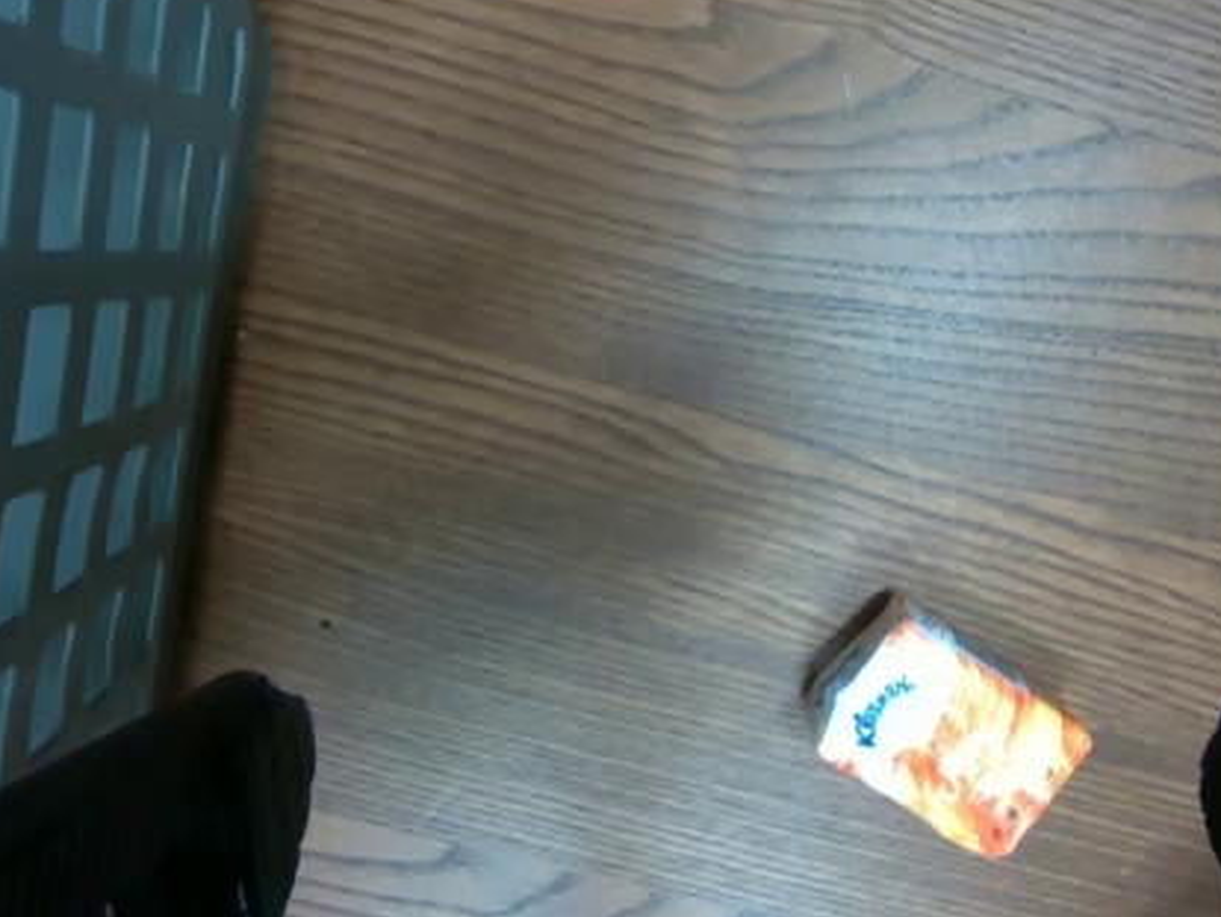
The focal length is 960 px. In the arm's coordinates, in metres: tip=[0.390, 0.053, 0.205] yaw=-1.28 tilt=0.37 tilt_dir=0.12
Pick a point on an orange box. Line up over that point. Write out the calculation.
Orange box: pixel (936, 729)
Where the gripper would land: (701, 442)
Offset right in the image ≈ 0.072 m
Offset up in the image ≈ -0.085 m
Image right, in the arm's axes = (cos(yaw), sin(yaw)) = (cos(-1.28), sin(-1.28)) = (0.287, -0.958)
Image up, in the arm's axes = (-sin(yaw), cos(yaw)) = (0.958, 0.287)
Move = offset right × image right + offset up × image up = 0.072 × (0.287, -0.958) + (-0.085) × (0.958, 0.287) = (-0.061, -0.093) m
Goal = tip + move = (0.390, 0.053) + (-0.061, -0.093) = (0.329, -0.040) m
Distance to move = √((-0.061)² + (-0.093)²) = 0.111 m
Already lined up (within 0.02 m)? 0.111 ≥ 0.02, so no
